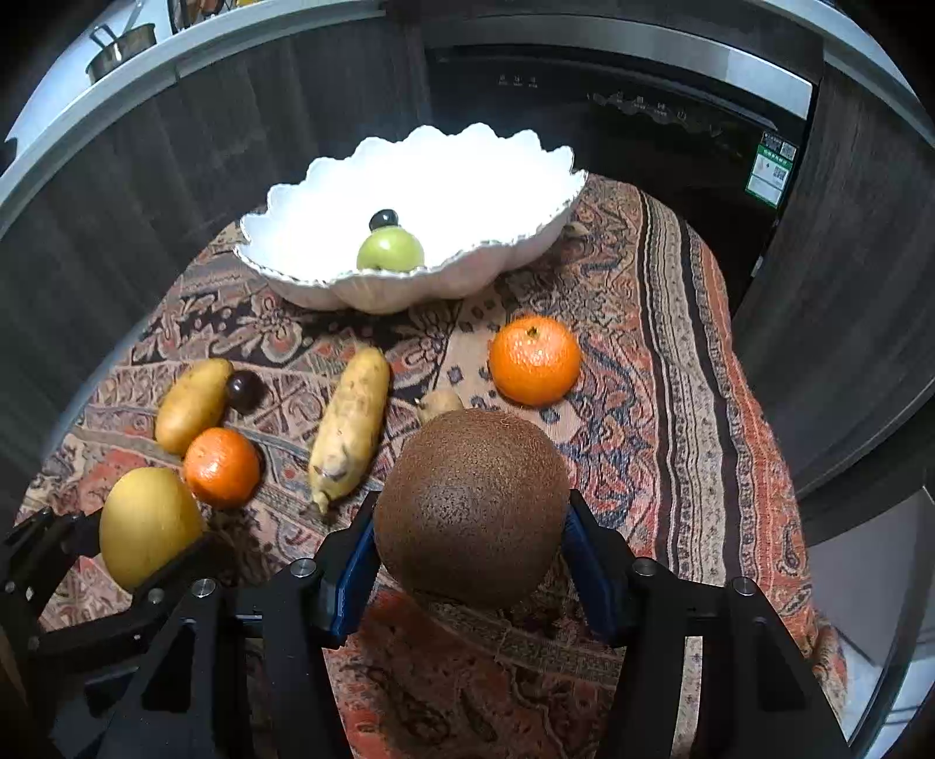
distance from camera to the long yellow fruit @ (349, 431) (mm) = 168
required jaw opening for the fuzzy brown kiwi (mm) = 50
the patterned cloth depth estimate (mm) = 174
